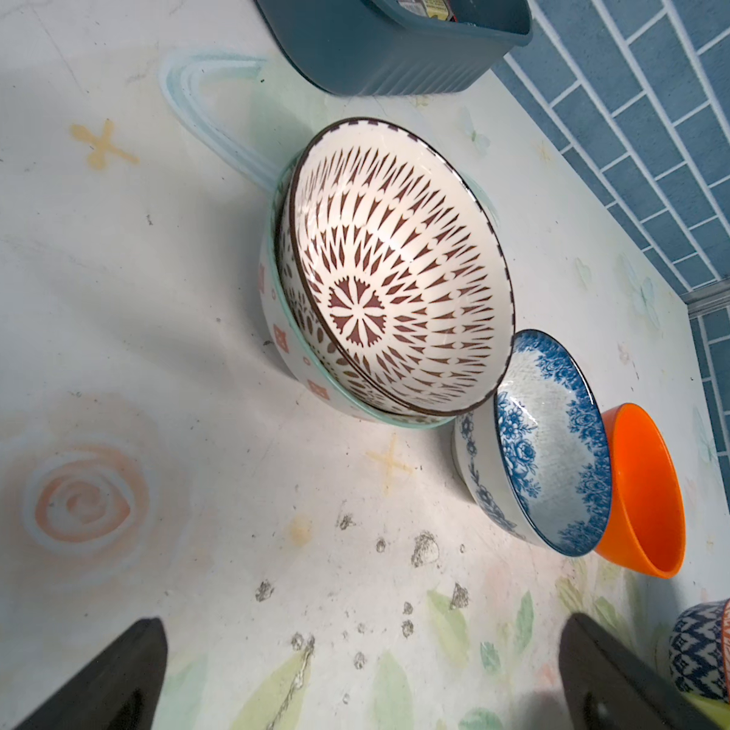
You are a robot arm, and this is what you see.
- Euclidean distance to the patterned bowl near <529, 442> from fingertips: 21cm
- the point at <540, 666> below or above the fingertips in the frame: below
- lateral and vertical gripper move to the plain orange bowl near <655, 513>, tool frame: 22cm right, 12cm down
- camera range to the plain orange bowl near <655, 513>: 30cm
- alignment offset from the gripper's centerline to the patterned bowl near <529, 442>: 11cm right, 6cm down
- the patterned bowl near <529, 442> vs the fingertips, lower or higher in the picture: higher
